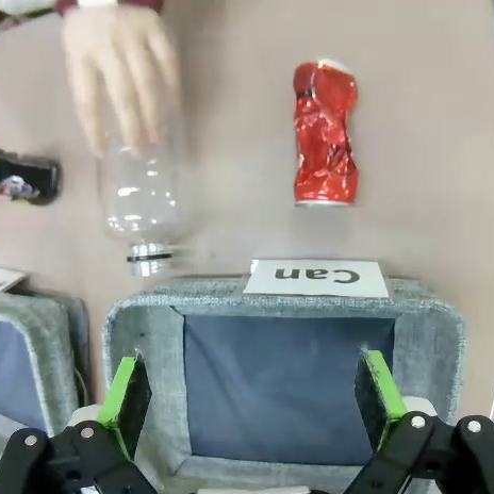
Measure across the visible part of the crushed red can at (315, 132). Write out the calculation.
Physical size ≈ 4.4 cm
Endpoints: (295, 132), (348, 132)
Apparent size = 348 - 295 = 53 px
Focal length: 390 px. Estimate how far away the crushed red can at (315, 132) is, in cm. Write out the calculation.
Distance from the camera = focal length × physical size / apparent size = 390 × 4.4 / 53 = 32.4 cm
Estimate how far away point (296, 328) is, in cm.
34.9
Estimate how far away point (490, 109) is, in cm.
30.4
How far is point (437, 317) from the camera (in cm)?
28.7
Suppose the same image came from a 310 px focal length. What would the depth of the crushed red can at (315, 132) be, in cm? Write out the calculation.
Distance from the camera = focal length × physical size / apparent size = 310 × 4.4 / 53 = 25.7 cm
